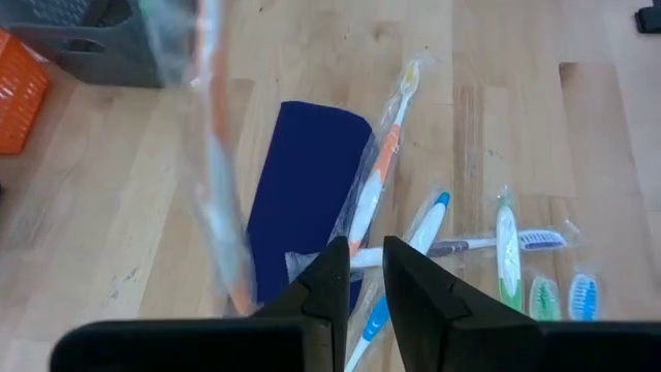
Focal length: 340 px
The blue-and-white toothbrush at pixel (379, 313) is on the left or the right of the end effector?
right
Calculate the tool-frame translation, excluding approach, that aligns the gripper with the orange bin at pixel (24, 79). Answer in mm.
299 left, then 47 up
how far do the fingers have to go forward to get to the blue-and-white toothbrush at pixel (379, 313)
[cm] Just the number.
9.3
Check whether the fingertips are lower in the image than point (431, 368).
no
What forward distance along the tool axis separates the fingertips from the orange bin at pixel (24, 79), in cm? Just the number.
22.7
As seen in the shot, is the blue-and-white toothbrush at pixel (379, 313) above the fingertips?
no
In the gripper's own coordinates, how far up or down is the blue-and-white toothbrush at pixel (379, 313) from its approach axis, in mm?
106 down
